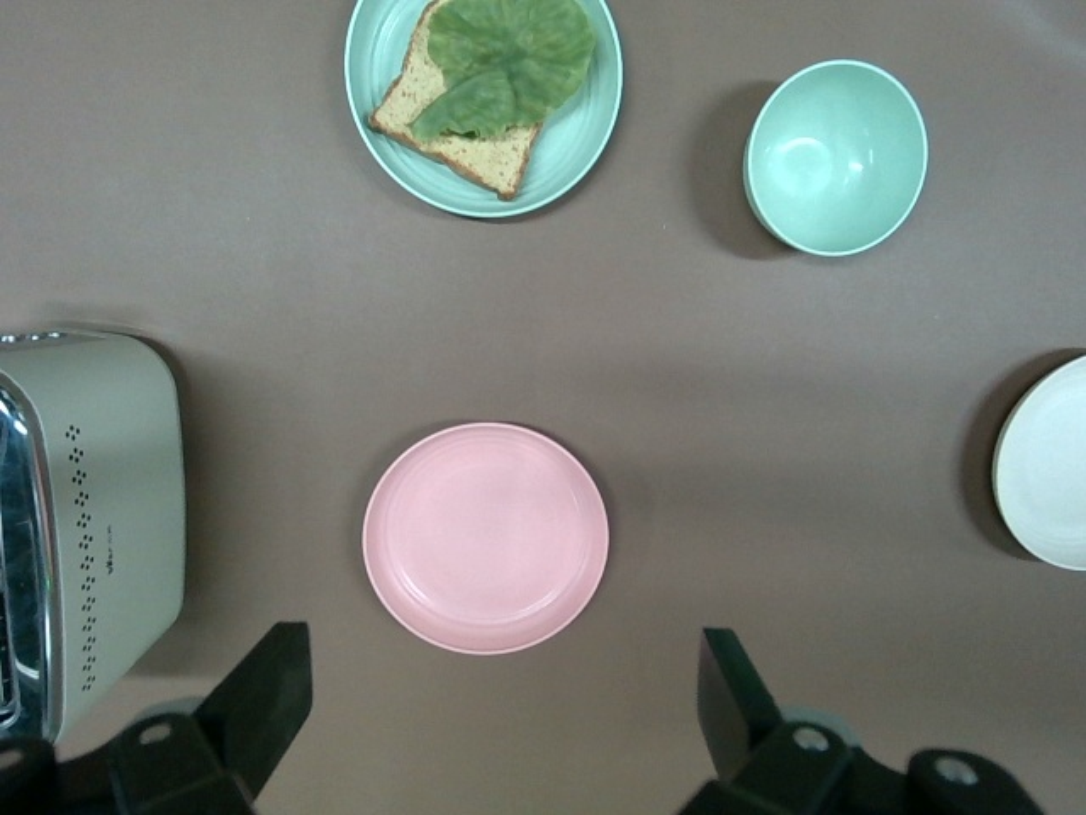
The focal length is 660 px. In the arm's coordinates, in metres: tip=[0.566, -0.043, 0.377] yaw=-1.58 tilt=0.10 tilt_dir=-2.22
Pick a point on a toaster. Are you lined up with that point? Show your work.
Toaster: at (92, 474)
Going straight down, the gripper lands at: (500, 425)
Offset right in the image: about -0.245 m
Offset up in the image: about -0.002 m
Image right, in the arm's axes = (cos(yaw), sin(yaw)) = (cos(-1.58), sin(-1.58)) = (-0.009, -1.000)
Image up, in the arm's axes = (-sin(yaw), cos(yaw)) = (1.000, -0.009)
Move = offset right * image right + offset up * image up = -0.245 * (-0.009, -1.000) + (-0.002) * (1.000, -0.009) = (0.000, 0.245) m
Goal = tip + move = (0.566, -0.043) + (0.000, 0.245) = (0.566, 0.202) m
Distance to move = sqrt(0.000^2 + 0.245^2) = 0.245 m
Lined up (within 0.02 m)? 0.245 >= 0.02, so no
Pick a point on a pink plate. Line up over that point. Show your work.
Pink plate: at (484, 530)
Going straight down, the gripper lands at: (500, 425)
Offset right in the image: about -0.016 m
Offset up in the image: about -0.090 m
Image right, in the arm's axes = (cos(yaw), sin(yaw)) = (cos(-1.58), sin(-1.58)) = (-0.009, -1.000)
Image up, in the arm's axes = (-sin(yaw), cos(yaw)) = (1.000, -0.009)
Move = offset right * image right + offset up * image up = -0.016 * (-0.009, -1.000) + (-0.090) * (1.000, -0.009) = (-0.090, 0.017) m
Goal = tip + move = (0.566, -0.043) + (-0.090, 0.017) = (0.476, -0.026) m
Distance to move = sqrt((-0.090)^2 + 0.017^2) = 0.092 m
Already lined up (within 0.02 m)? 0.092 >= 0.02, so no
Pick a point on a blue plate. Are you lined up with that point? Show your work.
Blue plate: at (570, 143)
Going straight down, the gripper lands at: (500, 425)
Offset right in the image: about 0.059 m
Offset up in the image: about 0.216 m
Image right, in the arm's axes = (cos(yaw), sin(yaw)) = (cos(-1.58), sin(-1.58)) = (-0.009, -1.000)
Image up, in the arm's axes = (-sin(yaw), cos(yaw)) = (1.000, -0.009)
Move = offset right * image right + offset up * image up = 0.059 * (-0.009, -1.000) + 0.216 * (1.000, -0.009) = (0.215, -0.061) m
Goal = tip + move = (0.566, -0.043) + (0.215, -0.061) = (0.781, -0.104) m
Distance to move = sqrt(0.215^2 + (-0.061)^2) = 0.223 m
Lined up (within 0.02 m)? 0.223 >= 0.02, so no
